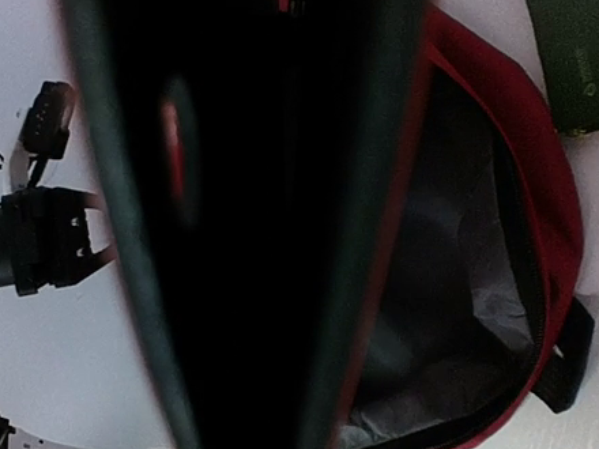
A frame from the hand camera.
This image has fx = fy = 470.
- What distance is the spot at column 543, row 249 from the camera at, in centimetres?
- 19.1 cm
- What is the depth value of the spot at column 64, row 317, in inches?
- 25.9 in
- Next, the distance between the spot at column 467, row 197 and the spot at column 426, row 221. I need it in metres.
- 0.026 m
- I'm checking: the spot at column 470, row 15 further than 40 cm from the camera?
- no
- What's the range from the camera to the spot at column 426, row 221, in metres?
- 0.247 m
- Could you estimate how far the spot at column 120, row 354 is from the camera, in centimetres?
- 70.3 cm
